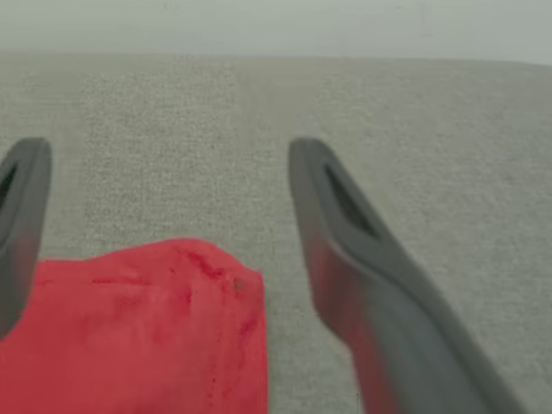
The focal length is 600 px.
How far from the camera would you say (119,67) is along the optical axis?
35.8 cm

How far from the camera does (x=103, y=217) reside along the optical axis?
0.820 ft

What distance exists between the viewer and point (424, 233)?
27.3 cm

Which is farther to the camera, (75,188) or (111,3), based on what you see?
(111,3)

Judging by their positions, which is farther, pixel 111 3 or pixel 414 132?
pixel 111 3

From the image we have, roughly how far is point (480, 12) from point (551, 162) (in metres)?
0.281

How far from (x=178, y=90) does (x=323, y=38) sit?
10.04 inches

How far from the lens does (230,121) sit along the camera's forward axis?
318mm

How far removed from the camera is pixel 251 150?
30.0cm

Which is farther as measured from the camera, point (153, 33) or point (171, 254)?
point (153, 33)

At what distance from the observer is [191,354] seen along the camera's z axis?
205mm

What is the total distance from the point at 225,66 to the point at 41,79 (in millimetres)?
115

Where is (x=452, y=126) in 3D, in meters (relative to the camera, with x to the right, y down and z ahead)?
(0.092, -0.044, 0.341)

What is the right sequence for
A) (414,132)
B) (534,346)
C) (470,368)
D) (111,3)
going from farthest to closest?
(111,3)
(414,132)
(534,346)
(470,368)

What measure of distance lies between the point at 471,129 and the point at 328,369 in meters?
0.179

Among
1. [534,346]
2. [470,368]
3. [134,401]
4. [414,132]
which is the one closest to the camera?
[470,368]

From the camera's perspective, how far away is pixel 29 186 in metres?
0.092

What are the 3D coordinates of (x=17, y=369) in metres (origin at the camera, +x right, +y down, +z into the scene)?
(-0.084, 0.053, 0.193)

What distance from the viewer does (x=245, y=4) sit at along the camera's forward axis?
528 mm

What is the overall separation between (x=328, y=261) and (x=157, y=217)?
17.5cm

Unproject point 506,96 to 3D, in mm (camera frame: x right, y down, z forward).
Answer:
(133, -67, 378)

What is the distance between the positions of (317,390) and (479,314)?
7.2 centimetres

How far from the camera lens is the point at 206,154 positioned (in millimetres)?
293
